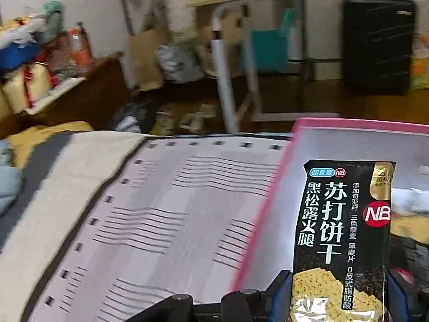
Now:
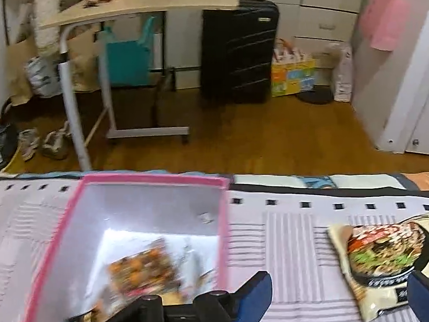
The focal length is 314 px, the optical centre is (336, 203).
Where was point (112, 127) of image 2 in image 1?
[257, 111]
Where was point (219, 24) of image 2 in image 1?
[358, 17]
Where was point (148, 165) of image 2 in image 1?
hidden
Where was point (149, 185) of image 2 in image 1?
[376, 133]
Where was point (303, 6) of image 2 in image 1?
out of view
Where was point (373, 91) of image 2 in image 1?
out of view
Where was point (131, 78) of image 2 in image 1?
[273, 65]
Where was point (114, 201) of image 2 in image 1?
[329, 149]
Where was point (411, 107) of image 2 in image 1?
out of view
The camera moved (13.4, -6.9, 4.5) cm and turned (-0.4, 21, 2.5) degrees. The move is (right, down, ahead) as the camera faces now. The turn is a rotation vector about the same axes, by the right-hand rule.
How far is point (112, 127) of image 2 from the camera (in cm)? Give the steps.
Same point in image 1: (257, 111)
Lens distortion: too large to triangulate
Depth ≈ 102.4 cm
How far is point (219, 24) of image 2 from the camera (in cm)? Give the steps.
Same point in image 1: (358, 17)
Lens distortion: too large to triangulate
Depth ≈ 114.4 cm
